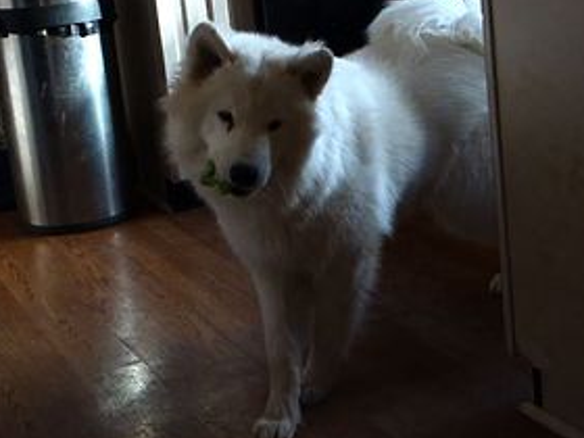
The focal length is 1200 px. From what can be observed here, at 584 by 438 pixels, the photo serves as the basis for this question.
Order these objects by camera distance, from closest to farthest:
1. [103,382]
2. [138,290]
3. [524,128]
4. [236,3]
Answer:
[524,128]
[103,382]
[138,290]
[236,3]

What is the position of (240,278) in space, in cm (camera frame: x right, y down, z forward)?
(-12, 15, 298)

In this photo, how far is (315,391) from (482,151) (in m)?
0.63

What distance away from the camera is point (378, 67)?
8.33ft

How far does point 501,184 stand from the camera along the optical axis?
78.8 inches

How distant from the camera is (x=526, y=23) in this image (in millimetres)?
1827

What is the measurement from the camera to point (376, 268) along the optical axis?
2302mm

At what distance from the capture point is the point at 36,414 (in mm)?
2343

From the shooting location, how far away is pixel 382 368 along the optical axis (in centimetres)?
240

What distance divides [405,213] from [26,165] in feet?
4.74

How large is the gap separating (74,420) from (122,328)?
0.46 m

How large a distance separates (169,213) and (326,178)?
1.55m

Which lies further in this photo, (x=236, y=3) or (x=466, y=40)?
(x=236, y=3)

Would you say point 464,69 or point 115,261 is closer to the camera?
point 464,69

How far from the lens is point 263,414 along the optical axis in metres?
2.21

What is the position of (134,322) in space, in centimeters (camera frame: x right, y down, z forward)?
(-35, 23, 277)

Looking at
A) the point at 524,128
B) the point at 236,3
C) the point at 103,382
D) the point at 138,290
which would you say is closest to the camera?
the point at 524,128

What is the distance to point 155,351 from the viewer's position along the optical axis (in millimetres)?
2587

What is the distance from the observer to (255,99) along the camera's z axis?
203cm

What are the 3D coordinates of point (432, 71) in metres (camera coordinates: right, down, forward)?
(0.30, -0.31, 2.51)

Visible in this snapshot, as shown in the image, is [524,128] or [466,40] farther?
[466,40]

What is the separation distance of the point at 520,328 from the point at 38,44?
6.16 feet

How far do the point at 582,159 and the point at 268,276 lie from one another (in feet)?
2.23
